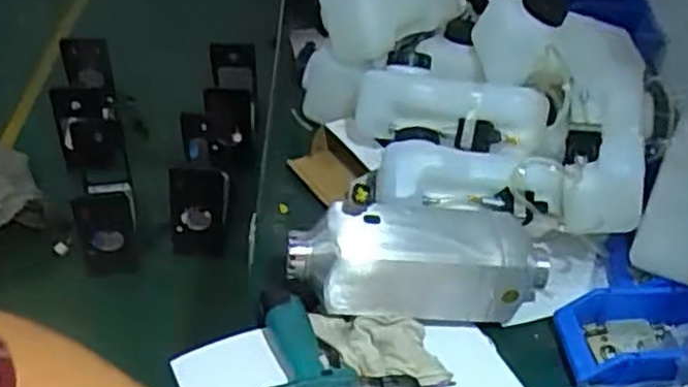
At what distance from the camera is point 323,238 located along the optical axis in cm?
92.5

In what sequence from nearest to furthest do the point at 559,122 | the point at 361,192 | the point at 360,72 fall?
1. the point at 361,192
2. the point at 559,122
3. the point at 360,72

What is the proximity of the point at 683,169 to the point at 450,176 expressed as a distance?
12.08 inches

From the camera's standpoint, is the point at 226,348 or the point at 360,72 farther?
the point at 360,72

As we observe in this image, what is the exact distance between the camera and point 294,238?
3.084 ft

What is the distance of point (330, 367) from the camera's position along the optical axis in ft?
2.809

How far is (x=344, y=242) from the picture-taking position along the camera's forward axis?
0.921m

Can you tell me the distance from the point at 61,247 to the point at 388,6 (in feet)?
3.650

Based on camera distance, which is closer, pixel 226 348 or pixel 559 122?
pixel 226 348

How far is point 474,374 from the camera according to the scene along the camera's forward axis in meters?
0.912

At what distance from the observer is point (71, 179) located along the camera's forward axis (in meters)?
2.068

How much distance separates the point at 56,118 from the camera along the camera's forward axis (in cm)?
197.3

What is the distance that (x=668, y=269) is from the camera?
38.69 inches

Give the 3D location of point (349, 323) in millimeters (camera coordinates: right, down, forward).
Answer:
(7, 170, 942)

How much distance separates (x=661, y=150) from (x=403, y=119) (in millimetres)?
366

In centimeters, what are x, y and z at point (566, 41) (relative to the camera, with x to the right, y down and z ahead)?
(32.4, -21.6, 112.5)

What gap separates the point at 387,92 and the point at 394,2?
0.170 m

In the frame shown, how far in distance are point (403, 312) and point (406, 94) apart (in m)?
0.326

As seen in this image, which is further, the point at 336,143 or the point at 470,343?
the point at 336,143

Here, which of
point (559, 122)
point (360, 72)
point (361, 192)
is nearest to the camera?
point (361, 192)

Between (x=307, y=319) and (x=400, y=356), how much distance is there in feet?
0.415

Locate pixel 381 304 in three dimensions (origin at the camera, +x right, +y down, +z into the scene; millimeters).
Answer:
(48, 144, 936)

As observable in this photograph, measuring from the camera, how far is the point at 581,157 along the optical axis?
1009 mm
